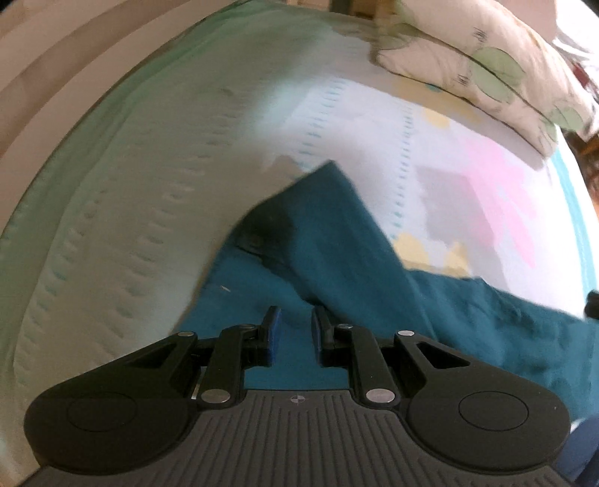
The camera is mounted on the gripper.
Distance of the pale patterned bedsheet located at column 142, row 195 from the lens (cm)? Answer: roughly 33.8 cm
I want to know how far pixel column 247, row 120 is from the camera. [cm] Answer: roughly 41.8 cm
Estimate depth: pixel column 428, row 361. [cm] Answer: roughly 7.1 cm
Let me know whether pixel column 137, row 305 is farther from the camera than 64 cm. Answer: nope
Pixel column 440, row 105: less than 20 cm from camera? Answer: nope
